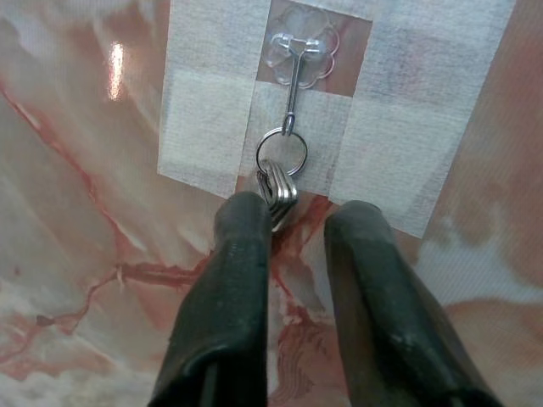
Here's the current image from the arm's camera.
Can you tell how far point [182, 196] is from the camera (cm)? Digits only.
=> 12.8
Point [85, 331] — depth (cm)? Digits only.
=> 17.9
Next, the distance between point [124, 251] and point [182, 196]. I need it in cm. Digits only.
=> 4.4
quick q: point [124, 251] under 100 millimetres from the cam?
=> No.
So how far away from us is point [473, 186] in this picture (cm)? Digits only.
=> 10.2
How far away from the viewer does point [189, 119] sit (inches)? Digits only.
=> 4.6
